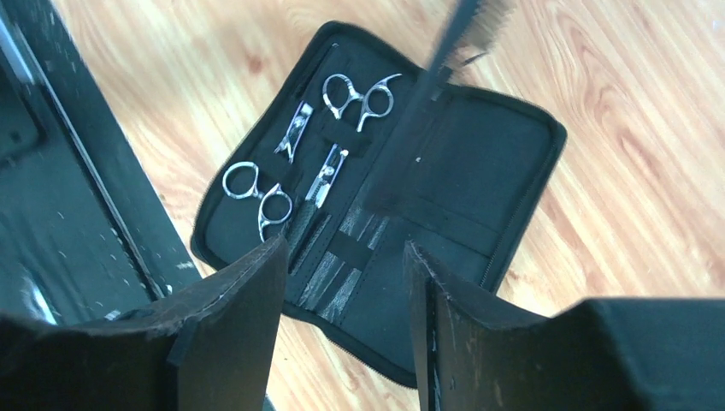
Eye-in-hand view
Estimate the true distance between the spot at (324,250) and the spot at (38,139). Round it. Write numbers in words. Answer: Nine inches
Tell me the distance from the camera to the spot at (162,250). Round it. Write numbers in words. Answer: Eleven inches
Looking at this photo, what's the depth of the spot at (321,86)? Round it. Write numbers in words. Answer: Eleven inches
What is the Euclidean distance between the spot at (33,35) and the spot at (321,86)? Round it. Write numbers in words. Answer: Nine inches
